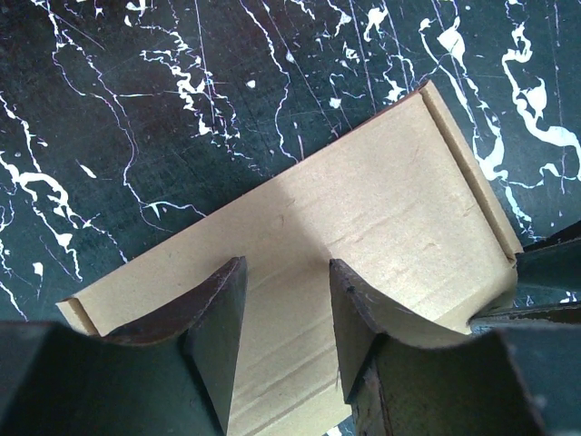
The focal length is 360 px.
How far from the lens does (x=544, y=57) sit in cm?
21.2

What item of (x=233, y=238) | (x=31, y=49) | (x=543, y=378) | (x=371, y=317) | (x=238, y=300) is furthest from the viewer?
(x=31, y=49)

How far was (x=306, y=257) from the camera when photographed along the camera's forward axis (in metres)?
0.152

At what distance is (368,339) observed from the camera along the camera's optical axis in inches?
3.13

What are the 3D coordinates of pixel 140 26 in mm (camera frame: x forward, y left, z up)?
(193, 84, 107)

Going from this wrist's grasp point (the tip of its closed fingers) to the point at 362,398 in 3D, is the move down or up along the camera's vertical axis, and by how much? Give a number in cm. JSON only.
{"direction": "down", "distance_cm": 2.4}

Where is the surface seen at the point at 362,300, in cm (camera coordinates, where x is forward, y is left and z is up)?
(9.7, -1.9, -2.2)

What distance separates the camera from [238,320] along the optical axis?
0.423 ft

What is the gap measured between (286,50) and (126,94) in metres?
0.092

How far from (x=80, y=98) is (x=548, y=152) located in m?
0.274

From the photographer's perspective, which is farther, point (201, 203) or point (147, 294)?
point (201, 203)

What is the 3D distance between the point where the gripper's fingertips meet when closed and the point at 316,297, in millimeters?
19

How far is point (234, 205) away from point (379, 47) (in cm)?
13.2

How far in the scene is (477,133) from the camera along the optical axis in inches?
8.25

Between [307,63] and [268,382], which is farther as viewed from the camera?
[307,63]

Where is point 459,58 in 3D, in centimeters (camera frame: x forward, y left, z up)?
(20.8, -10.0, 9.7)

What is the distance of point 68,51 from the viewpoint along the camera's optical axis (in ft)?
0.625

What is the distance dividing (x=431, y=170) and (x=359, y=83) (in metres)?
0.078

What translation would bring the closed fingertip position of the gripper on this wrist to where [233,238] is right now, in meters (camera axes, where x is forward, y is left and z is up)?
(0.000, 0.023, 0.012)

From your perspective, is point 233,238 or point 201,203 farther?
point 201,203

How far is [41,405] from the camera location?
0.112 feet

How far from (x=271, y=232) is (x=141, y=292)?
59mm

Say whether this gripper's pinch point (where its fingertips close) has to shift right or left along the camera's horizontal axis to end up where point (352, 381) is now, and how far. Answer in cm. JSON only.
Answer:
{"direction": "right", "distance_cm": 1.9}

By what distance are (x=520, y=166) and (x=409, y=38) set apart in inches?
4.00

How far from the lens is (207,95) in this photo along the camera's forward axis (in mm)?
197

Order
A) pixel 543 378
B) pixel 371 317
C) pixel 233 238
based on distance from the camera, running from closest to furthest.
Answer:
1. pixel 543 378
2. pixel 371 317
3. pixel 233 238

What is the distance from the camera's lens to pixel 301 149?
0.201 m
